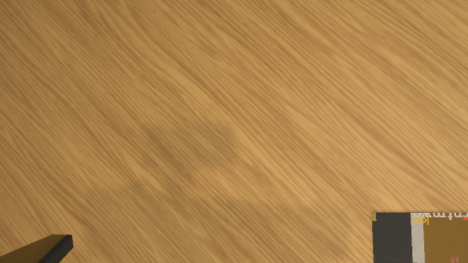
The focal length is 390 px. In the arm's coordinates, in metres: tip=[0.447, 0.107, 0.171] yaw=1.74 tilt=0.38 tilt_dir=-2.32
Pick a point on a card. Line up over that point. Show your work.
Card: pixel (438, 249)
Spot straight below the gripper: (333, 185)
Error right in the image ≈ 0.074 m
Error up in the image ≈ -0.037 m
Image right, in the arm's axes = (cos(yaw), sin(yaw)) = (cos(1.74), sin(1.74)) = (-0.168, 0.986)
Image up, in the arm's axes = (-sin(yaw), cos(yaw)) = (-0.986, -0.168)
Move = error right × image right + error up × image up = 0.074 × (-0.168, 0.986) + (-0.037) × (-0.986, -0.168) = (0.024, 0.079) m
Target = tip + move = (0.447, 0.107) + (0.024, 0.079) = (0.471, 0.186) m
Length of the move = √(0.024² + 0.079²) = 0.083 m
Lined up before the move (within 0.02 m)? 0.083 ≥ 0.02, so no
